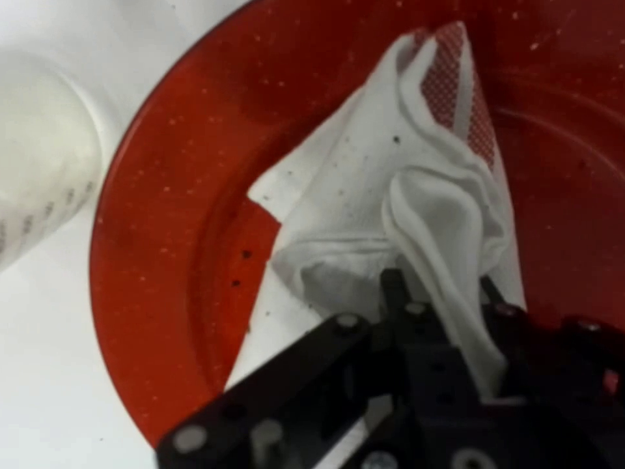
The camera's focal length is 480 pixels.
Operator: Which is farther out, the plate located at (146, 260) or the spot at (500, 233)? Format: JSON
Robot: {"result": "plate located at (146, 260)"}
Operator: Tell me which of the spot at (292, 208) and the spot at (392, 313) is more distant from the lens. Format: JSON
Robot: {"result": "spot at (292, 208)"}
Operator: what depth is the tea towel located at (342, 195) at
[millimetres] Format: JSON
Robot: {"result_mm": 155}
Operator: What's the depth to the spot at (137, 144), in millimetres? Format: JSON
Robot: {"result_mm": 164}
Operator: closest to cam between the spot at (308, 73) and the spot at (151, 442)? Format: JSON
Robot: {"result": "spot at (308, 73)"}
